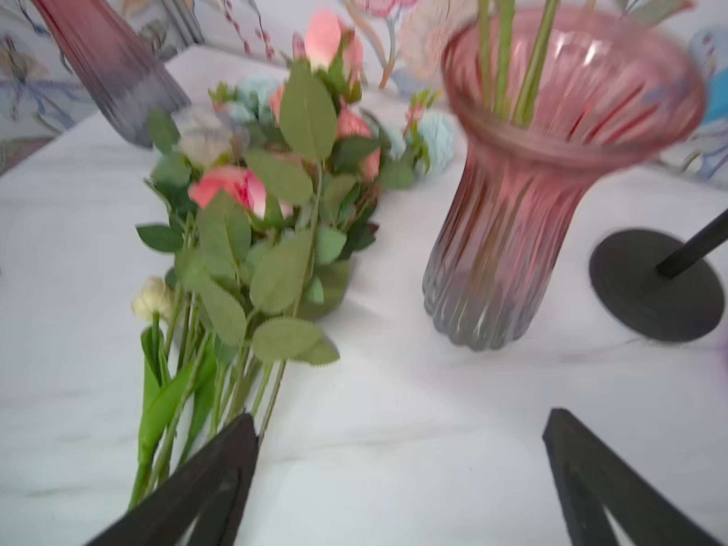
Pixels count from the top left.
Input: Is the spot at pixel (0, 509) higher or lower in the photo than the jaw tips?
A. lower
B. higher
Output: A.
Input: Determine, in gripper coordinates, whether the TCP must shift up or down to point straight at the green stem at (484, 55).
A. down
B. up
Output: B.
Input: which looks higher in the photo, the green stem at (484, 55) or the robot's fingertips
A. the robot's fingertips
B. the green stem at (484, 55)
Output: B.
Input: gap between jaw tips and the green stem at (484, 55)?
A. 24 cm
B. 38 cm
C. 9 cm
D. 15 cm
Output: D.
